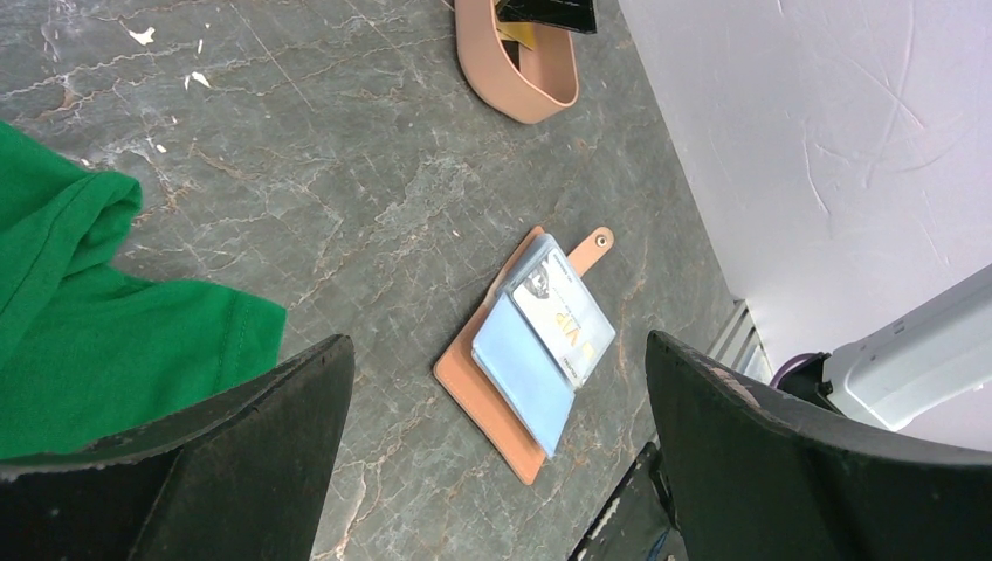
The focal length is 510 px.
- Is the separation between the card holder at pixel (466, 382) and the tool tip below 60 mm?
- no
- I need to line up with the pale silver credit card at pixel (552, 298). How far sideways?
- 3.7 cm right
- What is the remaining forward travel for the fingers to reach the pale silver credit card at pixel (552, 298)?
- 13.4 cm
